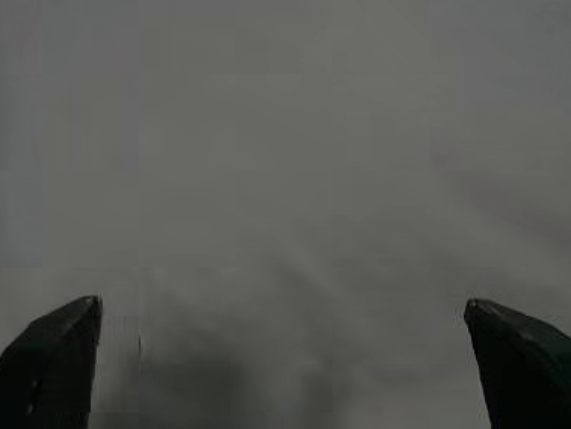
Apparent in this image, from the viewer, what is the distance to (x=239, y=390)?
0.254m

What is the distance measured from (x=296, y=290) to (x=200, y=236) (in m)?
0.045

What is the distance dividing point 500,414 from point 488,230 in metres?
0.175

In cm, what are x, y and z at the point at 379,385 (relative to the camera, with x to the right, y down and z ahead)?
(4.4, 8.1, 29.1)

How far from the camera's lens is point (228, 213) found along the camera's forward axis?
243mm

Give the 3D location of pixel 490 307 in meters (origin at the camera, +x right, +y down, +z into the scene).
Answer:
(0.036, 0.016, 0.110)

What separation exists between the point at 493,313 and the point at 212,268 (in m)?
0.148

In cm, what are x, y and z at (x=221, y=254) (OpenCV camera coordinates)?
(-2.6, 1.6, 24.0)

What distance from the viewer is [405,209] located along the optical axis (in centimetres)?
25.5

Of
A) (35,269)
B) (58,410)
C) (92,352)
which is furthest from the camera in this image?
(35,269)

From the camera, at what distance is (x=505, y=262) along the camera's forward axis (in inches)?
10.66

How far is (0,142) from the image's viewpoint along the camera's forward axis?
25.0 cm

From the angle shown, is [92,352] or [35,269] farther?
[35,269]

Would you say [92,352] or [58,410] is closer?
[58,410]

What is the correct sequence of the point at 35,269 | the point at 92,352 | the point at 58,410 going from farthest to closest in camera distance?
the point at 35,269 → the point at 92,352 → the point at 58,410

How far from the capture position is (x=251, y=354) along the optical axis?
251 millimetres

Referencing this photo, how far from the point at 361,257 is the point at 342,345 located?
0.042 metres

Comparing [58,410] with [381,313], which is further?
[381,313]

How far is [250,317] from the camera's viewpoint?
0.807ft

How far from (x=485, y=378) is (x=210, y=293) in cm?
14.8

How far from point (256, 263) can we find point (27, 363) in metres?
0.164

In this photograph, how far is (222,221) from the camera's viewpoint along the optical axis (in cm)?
24.2

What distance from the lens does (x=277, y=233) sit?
0.802 feet
